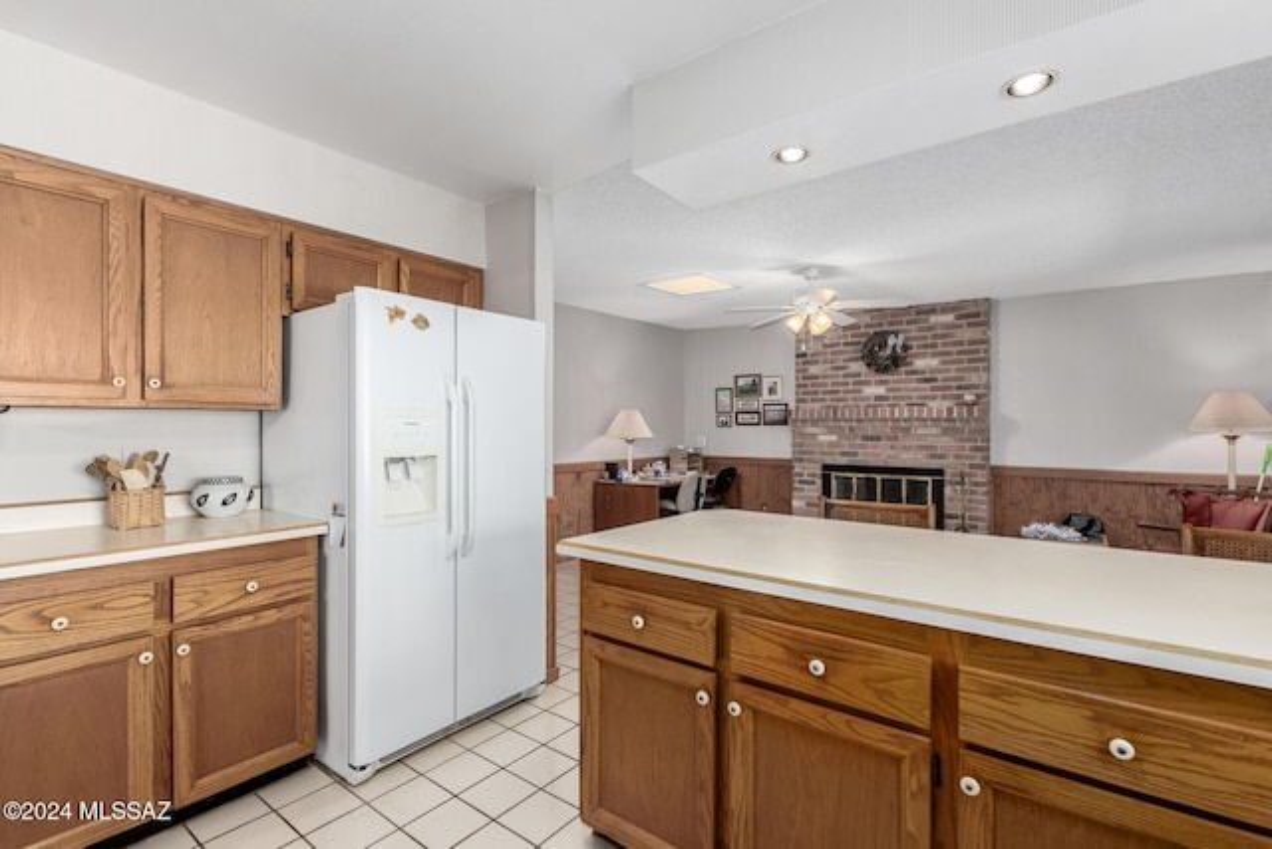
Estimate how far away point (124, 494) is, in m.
2.115
